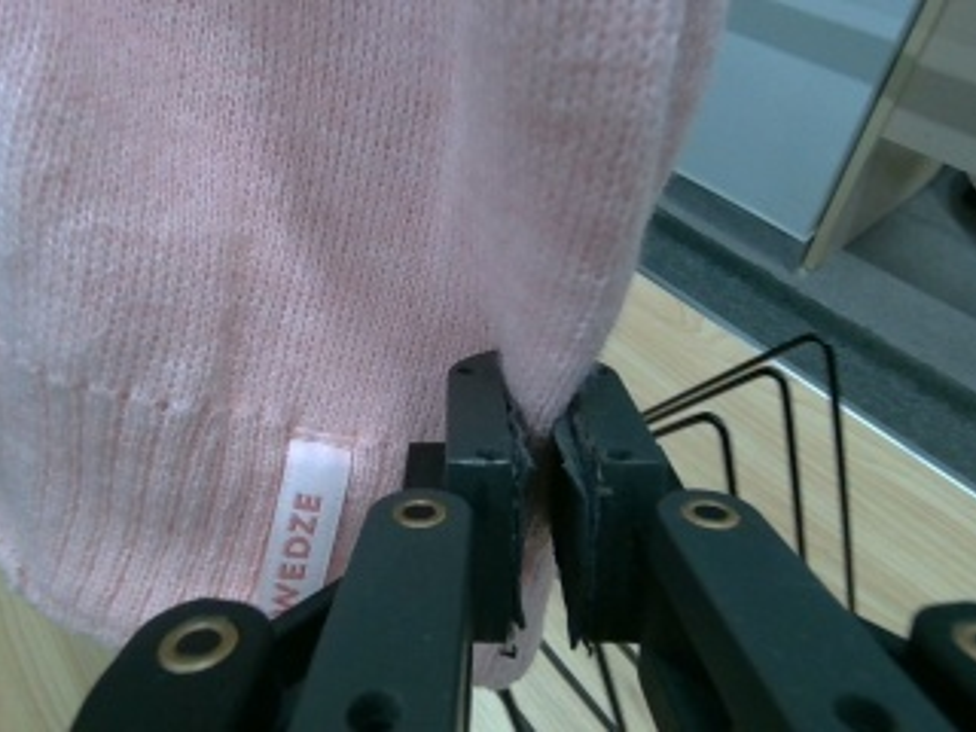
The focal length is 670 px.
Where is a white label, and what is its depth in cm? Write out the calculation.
Location: (306, 526)
Endpoints: (272, 519), (337, 533)
Size in the image = √((337 - 272)² + (533 - 519)²) = 66 px
Physical size ≈ 1.4 cm
Distance from the camera = focal length × physical size / size in the image = 670 × 1.4 / 66 = 14.2 cm
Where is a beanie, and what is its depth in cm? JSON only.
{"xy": [208, 230], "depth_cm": 11.8}
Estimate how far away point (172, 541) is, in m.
0.14
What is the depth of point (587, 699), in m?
0.31
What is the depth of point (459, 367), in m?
0.11
